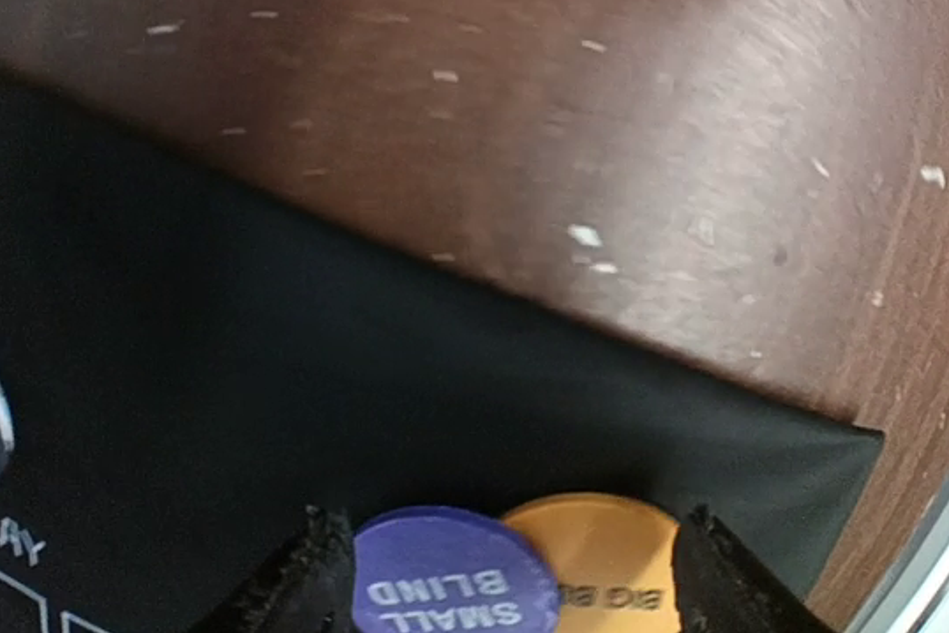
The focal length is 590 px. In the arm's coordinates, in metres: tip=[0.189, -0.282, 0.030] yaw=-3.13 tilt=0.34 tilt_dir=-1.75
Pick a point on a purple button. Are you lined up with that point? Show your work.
Purple button: at (448, 577)
Where the gripper would land: (509, 513)
Offset right in the picture ≈ -0.011 m
Offset up in the picture ≈ -0.015 m
Picture right, in the arm's axes = (cos(yaw), sin(yaw)) = (cos(-3.13), sin(-3.13)) = (-1.000, -0.012)
Picture up, in the arm's axes = (-sin(yaw), cos(yaw)) = (0.012, -1.000)
Move = offset right × picture right + offset up × picture up = -0.011 × (-1.000, -0.012) + (-0.015) × (0.012, -1.000) = (0.011, 0.015) m
Target = tip + move = (0.189, -0.282) + (0.011, 0.015) = (0.200, -0.267) m
Length of the move = √(0.011² + 0.015²) = 0.019 m
Lined up (within 0.02 m)? 0.019 < 0.02, so yes
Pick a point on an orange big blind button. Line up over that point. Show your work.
Orange big blind button: at (605, 545)
Where the gripper would land: (509, 513)
Offset right in the picture ≈ 0.019 m
Offset up in the picture ≈ -0.007 m
Picture right, in the arm's axes = (cos(yaw), sin(yaw)) = (cos(-3.13), sin(-3.13)) = (-1.000, -0.012)
Picture up, in the arm's axes = (-sin(yaw), cos(yaw)) = (0.012, -1.000)
Move = offset right × picture right + offset up × picture up = 0.019 × (-1.000, -0.012) + (-0.007) × (0.012, -1.000) = (-0.019, 0.007) m
Target = tip + move = (0.189, -0.282) + (-0.019, 0.007) = (0.170, -0.275) m
Length of the move = √((-0.019)² + 0.007²) = 0.02025 m
Lined up to begin with (within 0.02 m)? 0.02025 ≥ 0.02, so no
